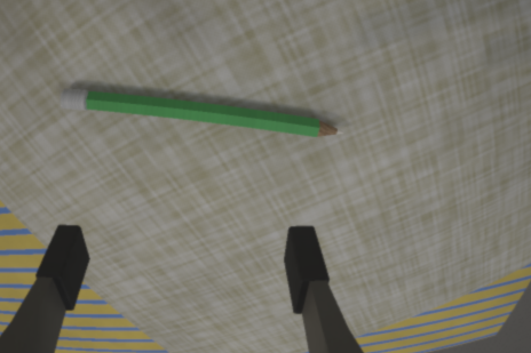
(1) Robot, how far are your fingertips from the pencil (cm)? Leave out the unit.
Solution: 9
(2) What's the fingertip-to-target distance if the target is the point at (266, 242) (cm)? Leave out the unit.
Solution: 14
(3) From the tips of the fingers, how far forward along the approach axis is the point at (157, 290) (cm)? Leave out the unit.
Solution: 10
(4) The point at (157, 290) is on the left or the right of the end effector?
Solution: left
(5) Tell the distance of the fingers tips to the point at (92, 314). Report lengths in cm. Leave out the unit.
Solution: 24
